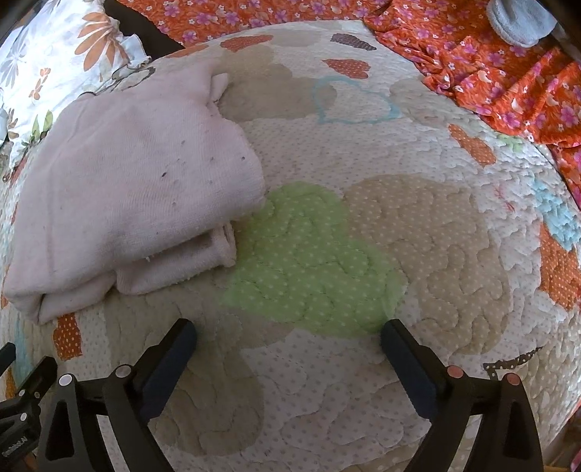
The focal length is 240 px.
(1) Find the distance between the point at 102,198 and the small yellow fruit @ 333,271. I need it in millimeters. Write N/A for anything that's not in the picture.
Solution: N/A
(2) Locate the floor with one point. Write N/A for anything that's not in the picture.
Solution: N/A
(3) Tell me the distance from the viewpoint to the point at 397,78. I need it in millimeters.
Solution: 223mm
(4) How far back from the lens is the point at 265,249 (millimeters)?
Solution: 125mm
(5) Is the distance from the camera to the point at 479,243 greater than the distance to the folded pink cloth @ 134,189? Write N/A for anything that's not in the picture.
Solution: yes
